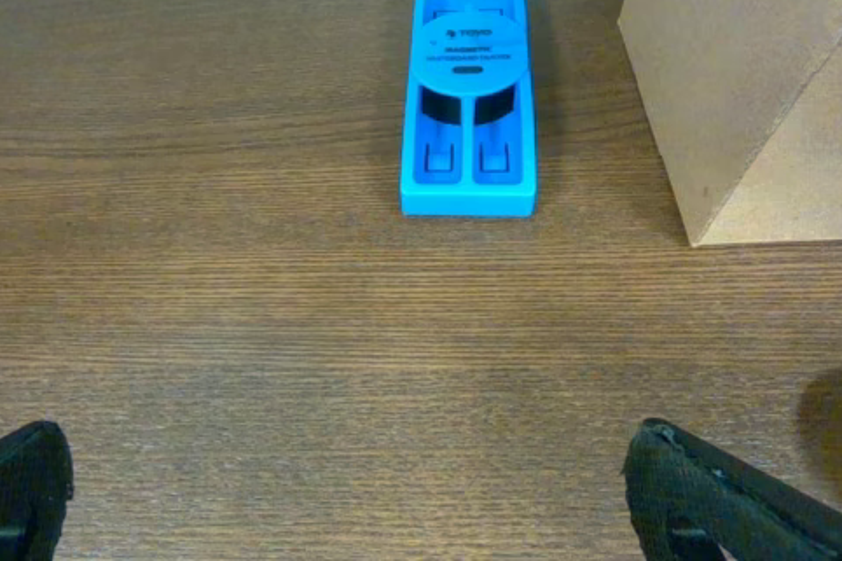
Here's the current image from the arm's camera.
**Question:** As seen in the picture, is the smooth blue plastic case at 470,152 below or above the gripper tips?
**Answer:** above

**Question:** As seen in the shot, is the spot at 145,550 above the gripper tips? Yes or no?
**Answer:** no

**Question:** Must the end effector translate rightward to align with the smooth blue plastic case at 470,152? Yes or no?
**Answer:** yes

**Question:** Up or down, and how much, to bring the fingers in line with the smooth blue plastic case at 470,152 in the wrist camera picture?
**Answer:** up by 0.007 m

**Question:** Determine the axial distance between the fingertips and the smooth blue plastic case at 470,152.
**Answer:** about 0.148 m

